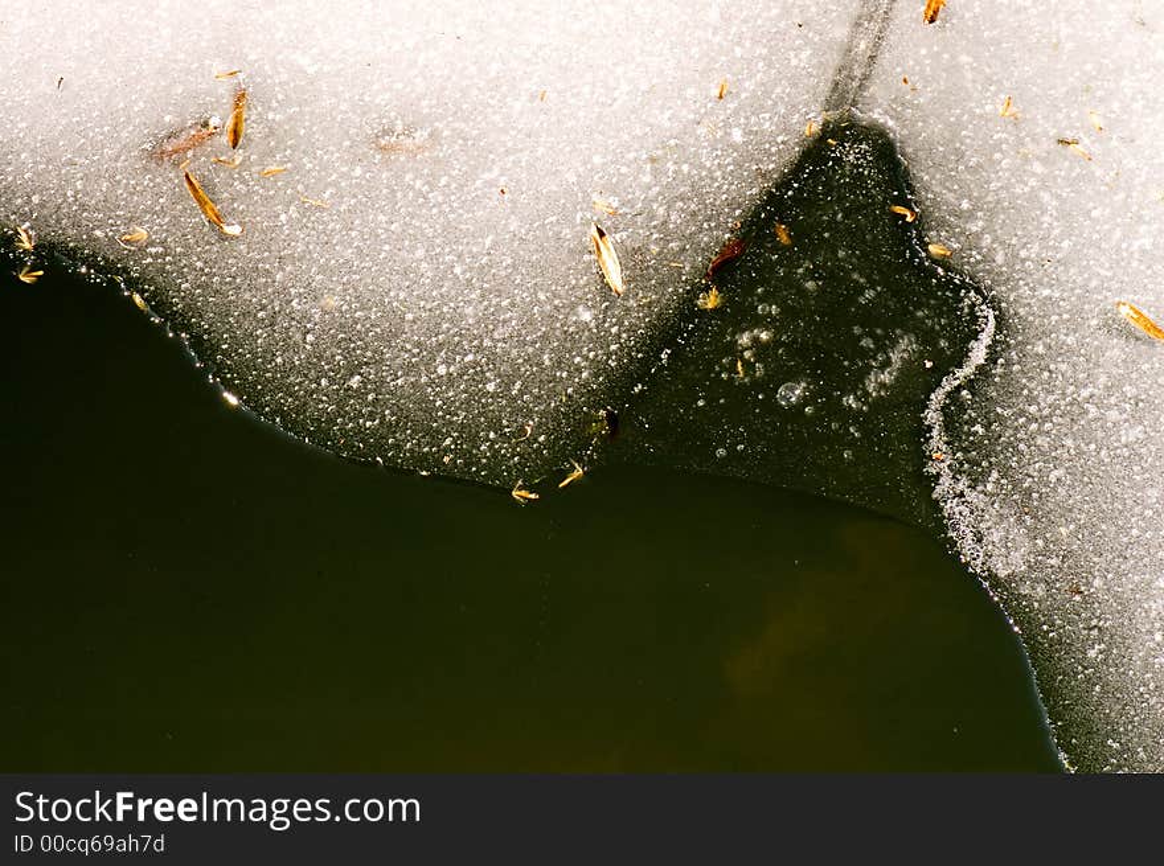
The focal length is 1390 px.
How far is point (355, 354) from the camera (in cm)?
23.3
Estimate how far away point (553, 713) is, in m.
0.23
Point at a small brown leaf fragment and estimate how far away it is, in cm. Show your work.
Pixel: (607, 258)
Edges: (593, 222), (621, 295)
Span in pixels = √((621 - 593)² + (295 - 222)²) = 78 px
Real span ≈ 1.3 cm
Depth = focal length × real span / span in pixels = 1390 × 1.3 / 78 = 23.2 cm
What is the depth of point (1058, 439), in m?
0.23
